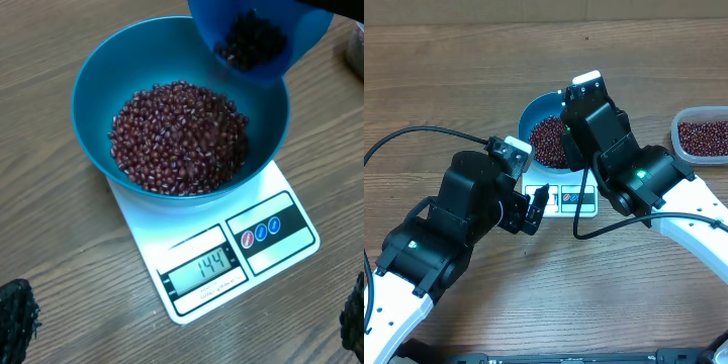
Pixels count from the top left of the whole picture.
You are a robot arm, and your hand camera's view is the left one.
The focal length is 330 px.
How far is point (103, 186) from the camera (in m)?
0.327
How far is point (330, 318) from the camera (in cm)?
28.7
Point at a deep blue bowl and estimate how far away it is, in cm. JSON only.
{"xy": [90, 111], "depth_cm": 26.7}
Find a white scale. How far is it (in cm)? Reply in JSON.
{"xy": [150, 232], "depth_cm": 29.0}
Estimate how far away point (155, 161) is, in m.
0.281
